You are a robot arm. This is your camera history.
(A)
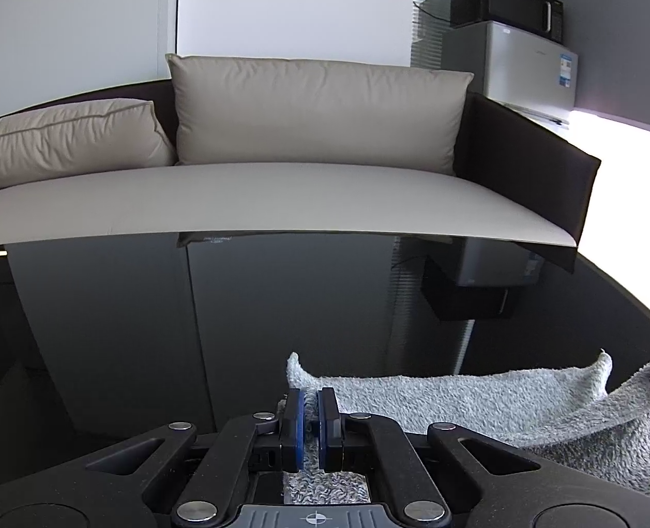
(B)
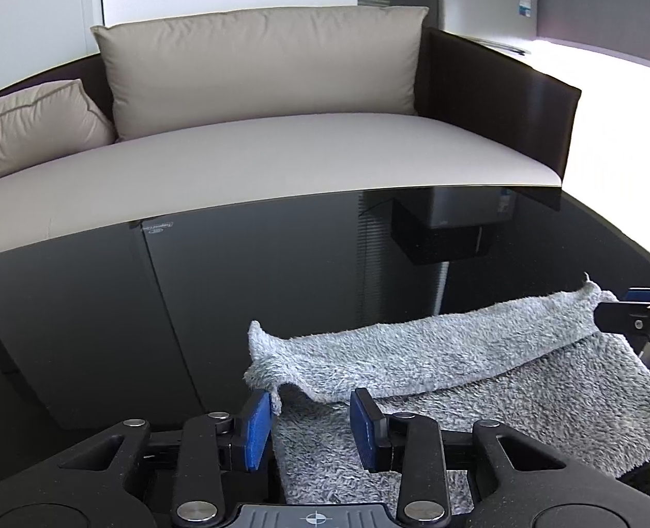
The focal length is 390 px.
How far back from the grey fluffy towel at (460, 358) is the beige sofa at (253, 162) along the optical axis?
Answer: ~44.3 cm
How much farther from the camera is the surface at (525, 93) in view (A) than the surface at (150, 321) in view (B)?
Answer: 103.0 cm
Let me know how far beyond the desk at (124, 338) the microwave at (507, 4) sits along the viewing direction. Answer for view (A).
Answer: ~93.5 cm
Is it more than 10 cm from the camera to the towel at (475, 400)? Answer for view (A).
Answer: Yes
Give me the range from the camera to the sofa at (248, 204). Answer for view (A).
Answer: ~72.1 cm
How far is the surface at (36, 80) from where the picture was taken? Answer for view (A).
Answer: ~118.6 cm
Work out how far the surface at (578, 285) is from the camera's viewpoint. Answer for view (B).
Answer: ~28.7 cm
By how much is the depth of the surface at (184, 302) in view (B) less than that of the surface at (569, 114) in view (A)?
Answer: 104.7 cm
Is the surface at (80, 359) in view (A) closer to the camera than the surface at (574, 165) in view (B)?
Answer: Yes
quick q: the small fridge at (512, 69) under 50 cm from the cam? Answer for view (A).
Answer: No
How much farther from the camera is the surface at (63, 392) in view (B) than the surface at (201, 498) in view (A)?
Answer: 14.1 cm
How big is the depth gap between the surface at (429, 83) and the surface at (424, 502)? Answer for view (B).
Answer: ~111.0 cm
